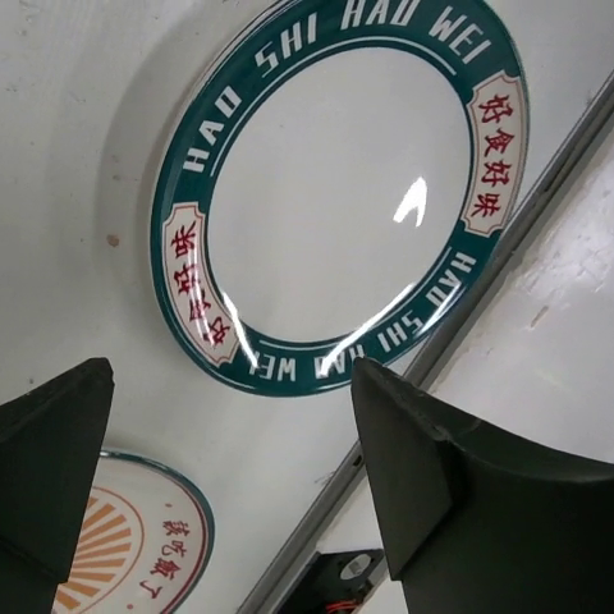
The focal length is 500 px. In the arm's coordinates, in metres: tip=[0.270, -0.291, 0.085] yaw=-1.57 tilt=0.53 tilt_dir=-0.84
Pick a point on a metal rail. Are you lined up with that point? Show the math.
Metal rail: at (297, 553)
Spot straight below the gripper: (178, 293)
Gap right in the image ≈ 0.084 m
Gap up in the image ≈ -0.262 m
Image right, in the arm's axes = (cos(yaw), sin(yaw)) = (cos(-1.57), sin(-1.57)) = (0.001, -1.000)
Image up, in the arm's axes = (-sin(yaw), cos(yaw)) = (1.000, 0.001)
Move = gap right × image right + gap up × image up = 0.084 × (0.001, -1.000) + (-0.262) × (1.000, 0.001) = (-0.262, -0.084) m
Goal = tip + move = (0.270, -0.291) + (-0.262, -0.084) = (0.008, -0.375) m
Distance to move = √((-0.262)² + (-0.084)²) = 0.275 m
Lined up (within 0.02 m)? 0.275 ≥ 0.02, so no
